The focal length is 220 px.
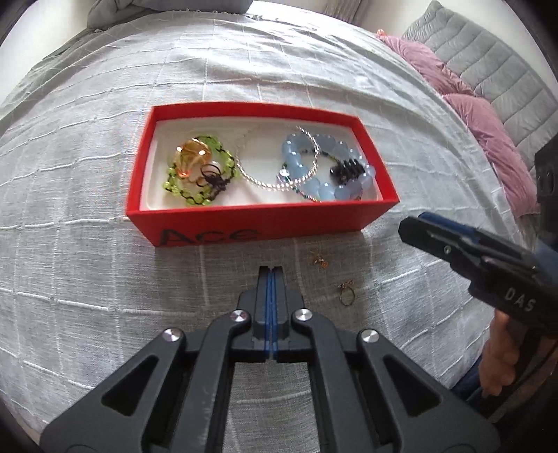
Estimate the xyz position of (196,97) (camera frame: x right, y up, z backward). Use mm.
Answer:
(-90, 149, -221)

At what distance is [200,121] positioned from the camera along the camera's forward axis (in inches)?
5.81

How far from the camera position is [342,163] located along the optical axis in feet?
0.479

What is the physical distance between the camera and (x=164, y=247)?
14.5cm

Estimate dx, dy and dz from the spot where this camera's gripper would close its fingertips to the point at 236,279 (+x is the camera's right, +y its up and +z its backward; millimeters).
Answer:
(-23, -8, -17)

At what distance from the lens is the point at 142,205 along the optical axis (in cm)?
11.2

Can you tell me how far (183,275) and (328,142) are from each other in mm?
153

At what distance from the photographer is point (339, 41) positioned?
1.665 feet

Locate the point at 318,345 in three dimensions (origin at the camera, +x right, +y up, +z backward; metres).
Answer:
(0.017, -0.043, -0.063)

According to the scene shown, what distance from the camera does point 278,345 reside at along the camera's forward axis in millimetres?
68

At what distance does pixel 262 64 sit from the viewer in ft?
0.958

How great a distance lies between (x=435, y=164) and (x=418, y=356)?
31.3 centimetres

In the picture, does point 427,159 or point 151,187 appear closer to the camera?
point 151,187

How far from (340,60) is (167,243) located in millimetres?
506

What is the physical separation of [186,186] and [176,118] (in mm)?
63

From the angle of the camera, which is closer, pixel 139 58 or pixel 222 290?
pixel 222 290

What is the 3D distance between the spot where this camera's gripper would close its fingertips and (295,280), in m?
0.035

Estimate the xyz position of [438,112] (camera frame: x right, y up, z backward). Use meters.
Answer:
(0.524, 0.334, -0.450)

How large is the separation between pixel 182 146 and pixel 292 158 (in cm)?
7.6

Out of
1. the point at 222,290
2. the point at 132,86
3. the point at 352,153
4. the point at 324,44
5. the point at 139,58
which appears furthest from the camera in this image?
the point at 324,44

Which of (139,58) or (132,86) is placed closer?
(132,86)

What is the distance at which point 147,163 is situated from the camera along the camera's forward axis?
0.123 m

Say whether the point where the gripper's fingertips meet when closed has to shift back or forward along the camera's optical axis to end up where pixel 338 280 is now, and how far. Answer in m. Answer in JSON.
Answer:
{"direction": "forward", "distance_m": 0.033}

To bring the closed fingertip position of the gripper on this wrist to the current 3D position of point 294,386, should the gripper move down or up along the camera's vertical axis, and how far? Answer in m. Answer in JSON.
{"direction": "down", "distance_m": 0.085}

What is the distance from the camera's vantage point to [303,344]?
0.223 ft

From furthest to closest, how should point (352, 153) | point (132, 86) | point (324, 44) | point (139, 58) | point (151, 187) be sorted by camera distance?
point (324, 44)
point (139, 58)
point (132, 86)
point (352, 153)
point (151, 187)

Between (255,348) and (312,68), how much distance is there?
0.423 metres
